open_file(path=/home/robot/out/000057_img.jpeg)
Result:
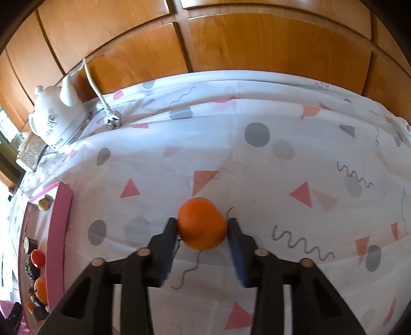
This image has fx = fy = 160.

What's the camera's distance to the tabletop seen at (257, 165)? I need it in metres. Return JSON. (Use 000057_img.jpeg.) {"value_m": 0.155}
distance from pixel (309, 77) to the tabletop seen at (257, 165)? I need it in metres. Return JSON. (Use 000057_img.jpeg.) {"value_m": 0.231}
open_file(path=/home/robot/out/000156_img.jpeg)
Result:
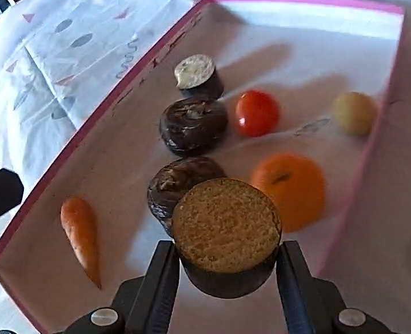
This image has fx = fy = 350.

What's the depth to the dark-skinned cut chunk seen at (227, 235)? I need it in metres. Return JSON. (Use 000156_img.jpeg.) {"value_m": 0.106}
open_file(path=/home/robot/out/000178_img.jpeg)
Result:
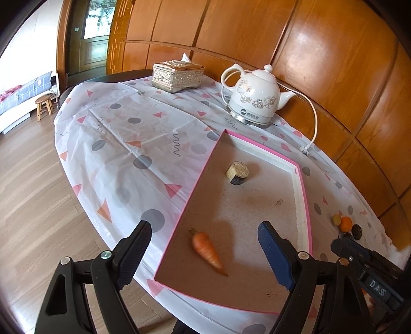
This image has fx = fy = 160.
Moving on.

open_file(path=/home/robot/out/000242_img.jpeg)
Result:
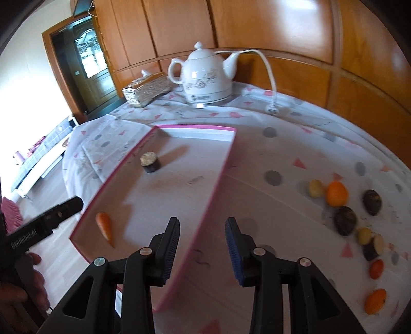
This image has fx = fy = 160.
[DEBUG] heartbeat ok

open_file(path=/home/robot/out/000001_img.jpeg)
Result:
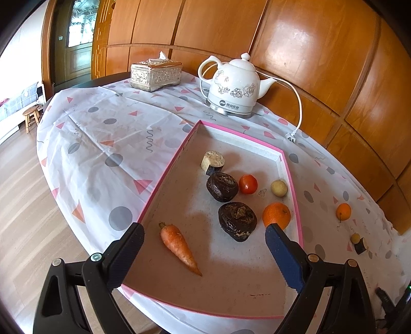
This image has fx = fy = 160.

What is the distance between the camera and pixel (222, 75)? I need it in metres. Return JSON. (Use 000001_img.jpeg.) {"value_m": 0.383}
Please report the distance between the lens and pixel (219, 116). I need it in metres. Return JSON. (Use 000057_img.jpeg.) {"value_m": 0.177}
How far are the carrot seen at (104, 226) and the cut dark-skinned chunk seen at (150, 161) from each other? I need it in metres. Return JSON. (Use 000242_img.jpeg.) {"value_m": 0.130}
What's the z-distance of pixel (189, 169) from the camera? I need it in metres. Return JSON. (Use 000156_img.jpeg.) {"value_m": 0.187}
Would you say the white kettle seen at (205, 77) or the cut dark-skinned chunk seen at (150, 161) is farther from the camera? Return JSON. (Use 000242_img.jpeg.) {"value": "white kettle"}
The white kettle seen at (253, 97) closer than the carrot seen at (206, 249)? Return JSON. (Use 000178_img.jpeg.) {"value": false}
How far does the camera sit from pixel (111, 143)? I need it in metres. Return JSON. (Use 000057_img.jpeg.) {"value_m": 0.203}
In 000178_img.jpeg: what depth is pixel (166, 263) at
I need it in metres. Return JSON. {"value_m": 0.148}
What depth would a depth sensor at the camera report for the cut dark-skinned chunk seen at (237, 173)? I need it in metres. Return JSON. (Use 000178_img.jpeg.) {"value_m": 0.237}
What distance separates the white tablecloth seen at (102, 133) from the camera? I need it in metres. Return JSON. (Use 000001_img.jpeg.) {"value_m": 0.256}
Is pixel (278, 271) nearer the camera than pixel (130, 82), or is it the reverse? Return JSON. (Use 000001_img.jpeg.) {"value": "pixel (278, 271)"}
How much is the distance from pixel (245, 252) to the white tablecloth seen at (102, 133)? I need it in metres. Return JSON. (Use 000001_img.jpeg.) {"value_m": 0.312}
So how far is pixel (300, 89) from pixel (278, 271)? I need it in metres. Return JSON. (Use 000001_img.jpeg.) {"value_m": 0.520}
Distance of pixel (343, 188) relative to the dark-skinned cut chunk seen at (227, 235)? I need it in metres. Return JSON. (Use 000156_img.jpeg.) {"value_m": 0.098}
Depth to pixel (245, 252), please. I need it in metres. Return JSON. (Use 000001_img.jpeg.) {"value_m": 0.159}
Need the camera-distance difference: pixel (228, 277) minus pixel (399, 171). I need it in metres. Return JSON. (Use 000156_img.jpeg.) {"value_m": -0.072}
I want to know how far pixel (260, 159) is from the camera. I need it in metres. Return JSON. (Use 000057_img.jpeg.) {"value_m": 0.158}
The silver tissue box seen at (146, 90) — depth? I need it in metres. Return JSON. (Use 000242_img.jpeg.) {"value_m": 0.504}
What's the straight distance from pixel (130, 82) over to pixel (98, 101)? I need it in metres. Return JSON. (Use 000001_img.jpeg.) {"value_m": 0.169}
